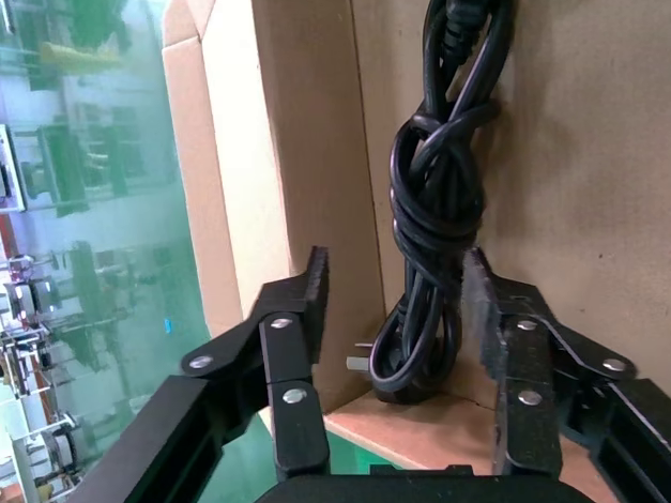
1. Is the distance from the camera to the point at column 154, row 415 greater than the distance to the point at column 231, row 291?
No.
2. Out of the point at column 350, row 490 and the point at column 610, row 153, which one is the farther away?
The point at column 610, row 153.
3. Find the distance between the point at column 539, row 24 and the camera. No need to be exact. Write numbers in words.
Six inches.
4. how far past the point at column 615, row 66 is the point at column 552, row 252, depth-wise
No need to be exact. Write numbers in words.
One inch.
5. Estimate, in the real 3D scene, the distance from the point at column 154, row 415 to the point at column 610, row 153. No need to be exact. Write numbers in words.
Six inches.
